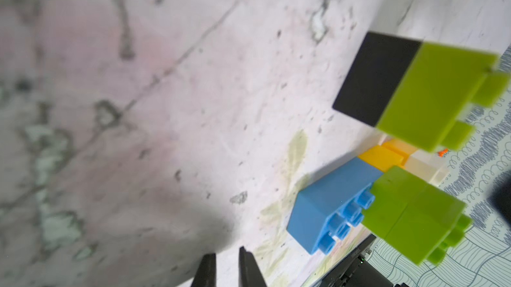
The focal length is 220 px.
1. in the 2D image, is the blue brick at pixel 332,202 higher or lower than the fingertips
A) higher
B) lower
A
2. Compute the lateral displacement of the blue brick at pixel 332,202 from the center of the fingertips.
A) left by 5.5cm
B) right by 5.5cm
B
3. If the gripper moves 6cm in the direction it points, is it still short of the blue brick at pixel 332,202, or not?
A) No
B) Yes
A
